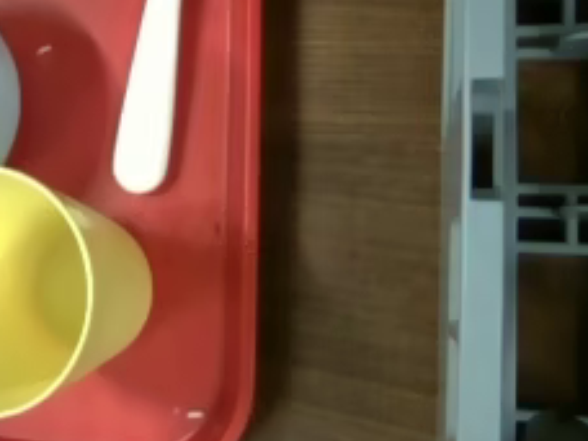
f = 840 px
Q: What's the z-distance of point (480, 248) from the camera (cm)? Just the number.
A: 20.8
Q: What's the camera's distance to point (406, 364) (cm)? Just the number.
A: 30.9
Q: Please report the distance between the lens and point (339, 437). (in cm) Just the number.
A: 31.2
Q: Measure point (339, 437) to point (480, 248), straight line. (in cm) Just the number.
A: 12.8
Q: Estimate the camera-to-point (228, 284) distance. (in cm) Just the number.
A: 31.8
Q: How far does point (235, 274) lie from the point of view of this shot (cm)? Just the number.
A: 31.4
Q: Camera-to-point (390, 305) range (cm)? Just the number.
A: 31.1
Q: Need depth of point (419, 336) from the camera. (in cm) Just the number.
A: 30.9
